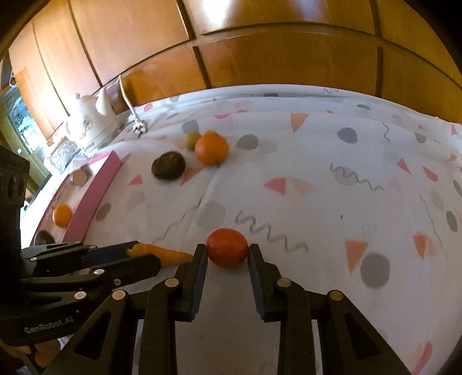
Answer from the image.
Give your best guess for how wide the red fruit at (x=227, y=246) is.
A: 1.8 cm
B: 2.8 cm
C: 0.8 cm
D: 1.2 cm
B
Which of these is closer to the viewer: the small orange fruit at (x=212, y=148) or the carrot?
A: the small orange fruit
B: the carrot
B
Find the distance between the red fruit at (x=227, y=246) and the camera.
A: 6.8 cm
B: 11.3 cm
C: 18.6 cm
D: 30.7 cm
B
